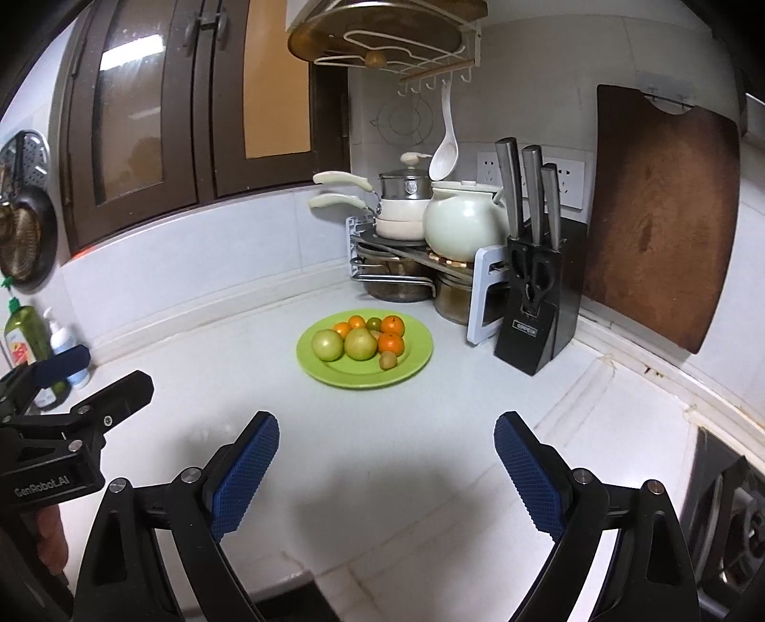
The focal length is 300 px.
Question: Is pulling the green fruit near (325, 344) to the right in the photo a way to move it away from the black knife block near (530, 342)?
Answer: no

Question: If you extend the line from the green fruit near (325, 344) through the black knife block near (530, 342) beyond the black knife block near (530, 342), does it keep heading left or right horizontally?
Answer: right

